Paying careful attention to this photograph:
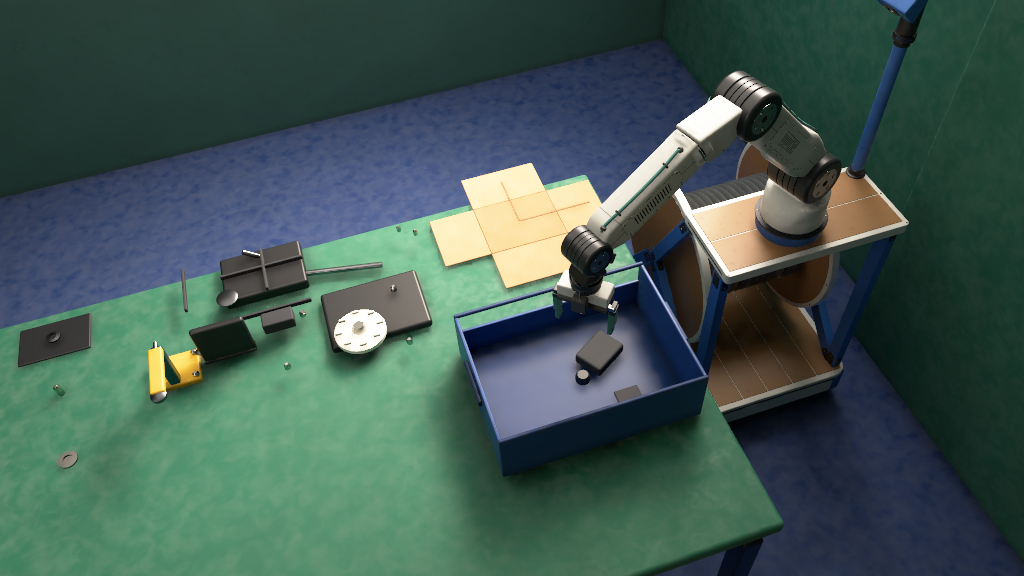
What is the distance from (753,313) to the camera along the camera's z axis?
111.19 inches

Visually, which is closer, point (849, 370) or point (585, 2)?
point (849, 370)

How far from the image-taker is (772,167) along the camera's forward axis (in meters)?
2.007

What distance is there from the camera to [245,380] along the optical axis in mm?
2043

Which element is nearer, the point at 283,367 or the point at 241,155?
the point at 283,367

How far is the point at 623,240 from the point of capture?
163.9 centimetres

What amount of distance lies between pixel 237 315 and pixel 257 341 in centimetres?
11.2

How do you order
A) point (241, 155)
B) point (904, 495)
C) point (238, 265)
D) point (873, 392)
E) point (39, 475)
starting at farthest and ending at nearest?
1. point (241, 155)
2. point (873, 392)
3. point (904, 495)
4. point (238, 265)
5. point (39, 475)

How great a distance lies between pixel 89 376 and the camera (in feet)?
6.810

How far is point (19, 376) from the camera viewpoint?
2087 millimetres

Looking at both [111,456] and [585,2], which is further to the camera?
[585,2]

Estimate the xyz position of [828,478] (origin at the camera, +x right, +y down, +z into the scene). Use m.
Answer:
(0.988, 0.595, 2.589)

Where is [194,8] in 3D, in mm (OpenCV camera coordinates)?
(-1257, -1107, 3285)

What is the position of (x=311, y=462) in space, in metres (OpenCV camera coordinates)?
(-0.457, 0.397, 1.889)

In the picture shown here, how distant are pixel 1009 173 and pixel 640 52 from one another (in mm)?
2283

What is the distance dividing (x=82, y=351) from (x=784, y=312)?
2.144 metres

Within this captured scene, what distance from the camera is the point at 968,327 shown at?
233.3 cm

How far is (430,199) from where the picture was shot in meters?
3.481

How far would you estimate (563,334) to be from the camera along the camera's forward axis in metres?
2.070

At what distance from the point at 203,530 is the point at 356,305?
2.130ft

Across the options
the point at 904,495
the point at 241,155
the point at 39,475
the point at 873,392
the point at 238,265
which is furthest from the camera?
the point at 241,155

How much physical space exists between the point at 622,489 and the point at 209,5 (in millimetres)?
2595

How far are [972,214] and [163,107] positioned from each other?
10.136 ft
